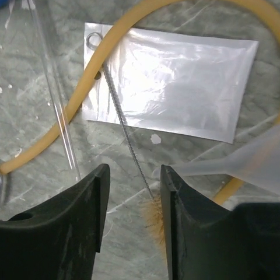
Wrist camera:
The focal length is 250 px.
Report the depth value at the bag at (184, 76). Approximately 14.6 cm.
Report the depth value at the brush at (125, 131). Approximately 17.0 cm.
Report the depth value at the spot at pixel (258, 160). Approximately 16.2 cm.
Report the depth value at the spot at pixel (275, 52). Approximately 13.6 cm.
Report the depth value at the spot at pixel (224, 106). Approximately 14.8 cm.
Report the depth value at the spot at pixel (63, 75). Approximately 16.2 cm.
